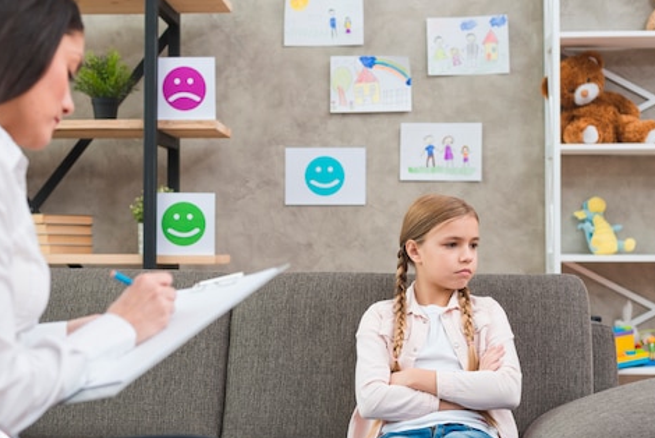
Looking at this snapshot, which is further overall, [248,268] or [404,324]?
[248,268]

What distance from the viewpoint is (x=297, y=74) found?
376cm

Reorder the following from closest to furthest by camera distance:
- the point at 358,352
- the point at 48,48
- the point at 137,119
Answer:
the point at 48,48 < the point at 358,352 < the point at 137,119

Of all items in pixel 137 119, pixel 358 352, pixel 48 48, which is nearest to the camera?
pixel 48 48

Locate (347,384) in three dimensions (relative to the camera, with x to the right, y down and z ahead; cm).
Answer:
(4, 37, 222)

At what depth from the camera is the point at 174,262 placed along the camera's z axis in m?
3.45

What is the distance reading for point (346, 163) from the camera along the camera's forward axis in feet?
12.2

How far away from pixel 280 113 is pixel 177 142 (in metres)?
0.41

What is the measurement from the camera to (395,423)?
204cm

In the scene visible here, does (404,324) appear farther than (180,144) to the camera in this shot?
No

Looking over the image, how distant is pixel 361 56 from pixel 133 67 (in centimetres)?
89

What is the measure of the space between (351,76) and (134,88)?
2.75 ft

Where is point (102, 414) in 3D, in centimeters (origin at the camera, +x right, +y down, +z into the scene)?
(-51, 44, 223)

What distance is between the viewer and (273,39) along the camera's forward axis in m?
3.77

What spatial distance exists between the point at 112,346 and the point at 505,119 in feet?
9.03

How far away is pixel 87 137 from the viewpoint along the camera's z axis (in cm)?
357

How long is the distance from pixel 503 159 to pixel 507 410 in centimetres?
172

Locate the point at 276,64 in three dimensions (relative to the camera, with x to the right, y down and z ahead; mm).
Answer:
(-194, -587, 3769)

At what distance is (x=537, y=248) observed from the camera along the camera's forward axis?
3.69m

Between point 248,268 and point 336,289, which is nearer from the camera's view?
point 336,289

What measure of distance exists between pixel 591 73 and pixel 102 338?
2.83 m

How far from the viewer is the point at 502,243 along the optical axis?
3694 mm

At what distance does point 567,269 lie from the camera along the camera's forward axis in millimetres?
3712
